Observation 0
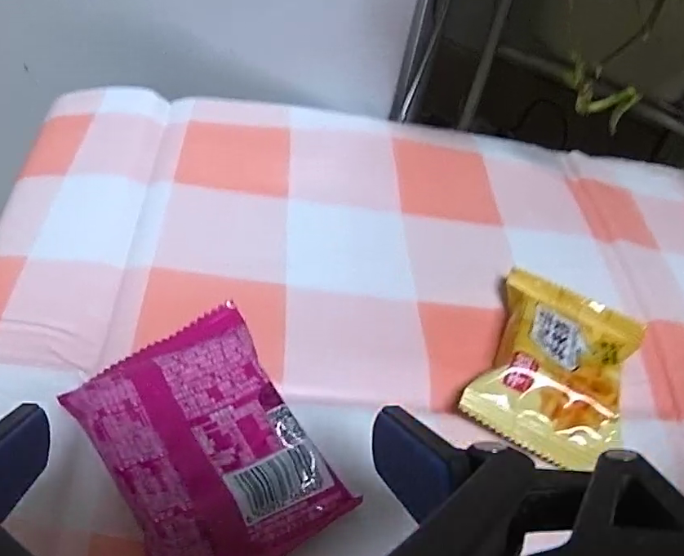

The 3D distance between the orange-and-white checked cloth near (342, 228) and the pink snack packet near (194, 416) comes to 123 millimetres.
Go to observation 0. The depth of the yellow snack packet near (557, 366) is 222 millimetres.
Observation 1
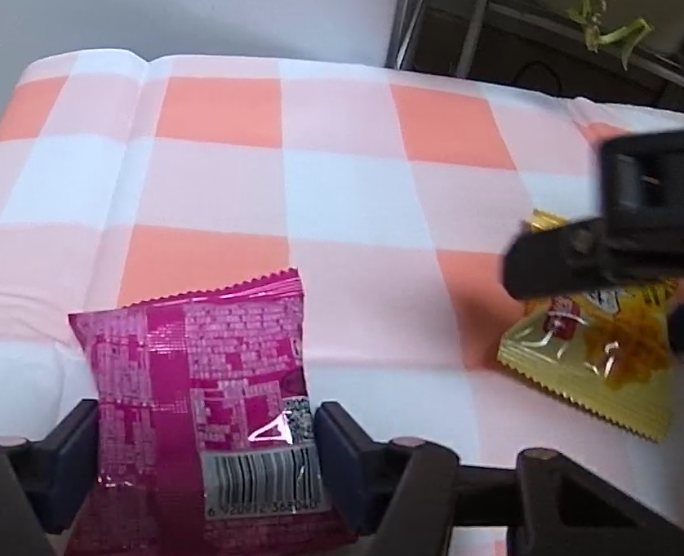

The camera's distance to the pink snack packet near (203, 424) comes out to 138 millimetres.
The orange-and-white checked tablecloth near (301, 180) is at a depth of 241 millimetres.
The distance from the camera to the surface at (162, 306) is 158 millimetres.
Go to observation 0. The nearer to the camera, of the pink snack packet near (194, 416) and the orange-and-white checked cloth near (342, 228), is the pink snack packet.
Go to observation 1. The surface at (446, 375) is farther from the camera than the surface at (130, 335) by 38 millimetres.
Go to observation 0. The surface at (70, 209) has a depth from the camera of 251 millimetres.
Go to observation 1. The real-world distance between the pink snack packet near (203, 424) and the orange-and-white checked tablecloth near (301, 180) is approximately 128 millimetres.
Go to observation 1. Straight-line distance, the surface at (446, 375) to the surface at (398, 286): 38 millimetres.
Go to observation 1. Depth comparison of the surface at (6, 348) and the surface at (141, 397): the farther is the surface at (6, 348).
